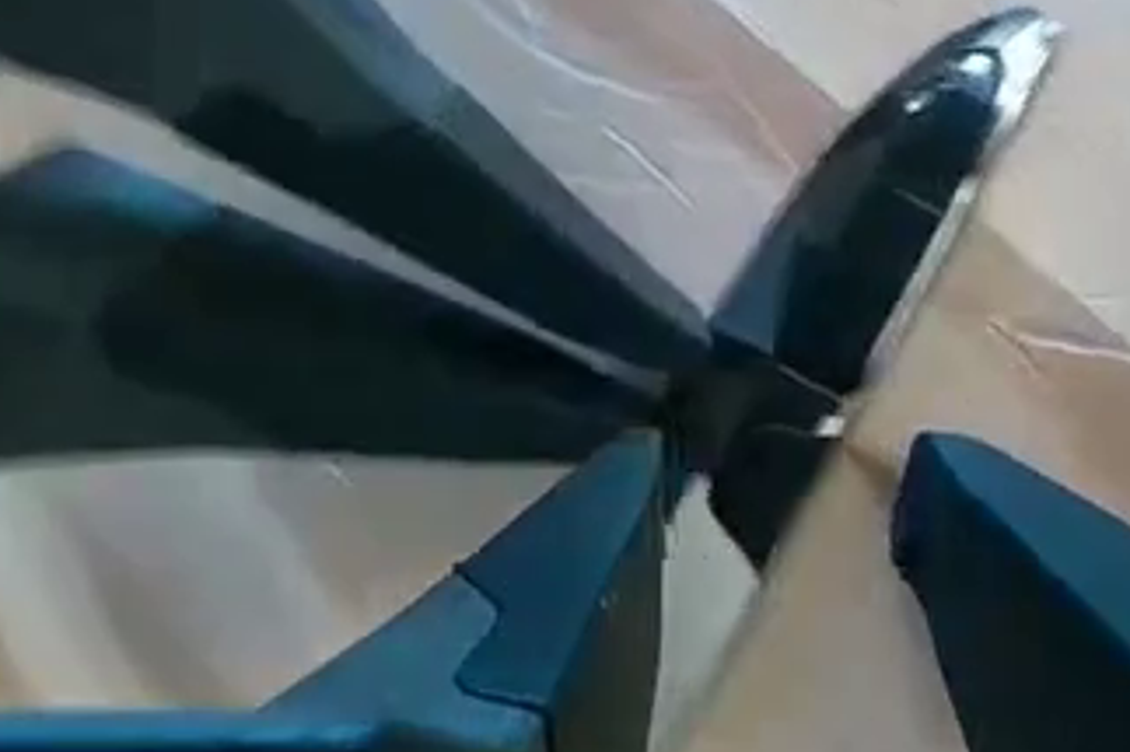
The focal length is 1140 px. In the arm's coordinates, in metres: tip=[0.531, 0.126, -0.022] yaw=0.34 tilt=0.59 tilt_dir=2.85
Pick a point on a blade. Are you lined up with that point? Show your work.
Blade: at (862, 257)
Spot straight below the gripper: (817, 481)
Error right in the image ≈ 0.010 m
Error up in the image ≈ 0.022 m
Image right, in the arm's axes = (cos(yaw), sin(yaw)) = (cos(0.34), sin(0.34)) = (0.943, 0.333)
Image up, in the arm's axes = (-sin(yaw), cos(yaw)) = (-0.333, 0.943)
Move = error right * image right + error up * image up = 0.010 * (0.943, 0.333) + 0.022 * (-0.333, 0.943) = (0.002, 0.024) m
Target = tip + move = (0.531, 0.126) + (0.002, 0.024) = (0.533, 0.150) m
Length of the move = sqrt(0.002^2 + 0.024^2) = 0.024 m
Lined up (within 0.02 m)? 0.024 >= 0.02, so no
